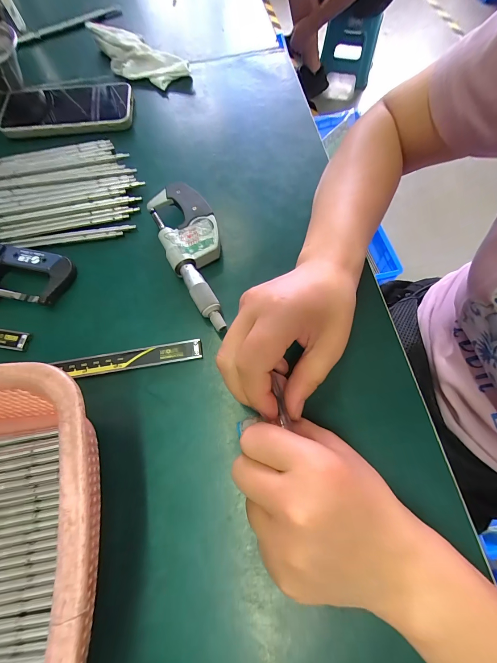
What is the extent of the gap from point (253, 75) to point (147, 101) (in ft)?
0.475

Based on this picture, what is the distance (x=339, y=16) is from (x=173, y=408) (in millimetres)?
1829

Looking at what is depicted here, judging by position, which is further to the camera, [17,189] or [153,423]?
[17,189]

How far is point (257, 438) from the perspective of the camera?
0.152m

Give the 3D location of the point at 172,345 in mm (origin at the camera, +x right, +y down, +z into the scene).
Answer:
(-64, 12, 238)

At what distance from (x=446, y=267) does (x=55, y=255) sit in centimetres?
111.2

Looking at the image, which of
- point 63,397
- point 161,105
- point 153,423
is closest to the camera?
point 63,397

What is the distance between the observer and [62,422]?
153 mm

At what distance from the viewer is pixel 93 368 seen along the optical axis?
233mm

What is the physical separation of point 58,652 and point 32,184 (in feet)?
1.207

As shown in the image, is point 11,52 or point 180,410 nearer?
point 180,410

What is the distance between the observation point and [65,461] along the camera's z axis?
0.145 meters

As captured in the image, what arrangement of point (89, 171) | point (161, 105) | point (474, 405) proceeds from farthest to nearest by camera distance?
point (161, 105)
point (89, 171)
point (474, 405)

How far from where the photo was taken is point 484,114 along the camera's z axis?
7.66 inches

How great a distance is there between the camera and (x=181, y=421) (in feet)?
0.730

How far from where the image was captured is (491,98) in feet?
0.614

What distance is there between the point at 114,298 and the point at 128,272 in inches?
1.15

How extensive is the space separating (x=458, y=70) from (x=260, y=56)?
292 millimetres

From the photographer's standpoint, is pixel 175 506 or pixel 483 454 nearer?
pixel 175 506

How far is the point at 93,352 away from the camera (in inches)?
9.34

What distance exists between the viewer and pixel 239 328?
0.172 meters

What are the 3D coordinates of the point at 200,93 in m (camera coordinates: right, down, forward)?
(-0.062, -0.308, 0.366)

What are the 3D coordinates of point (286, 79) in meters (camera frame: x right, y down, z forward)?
(0.050, -0.330, 0.370)
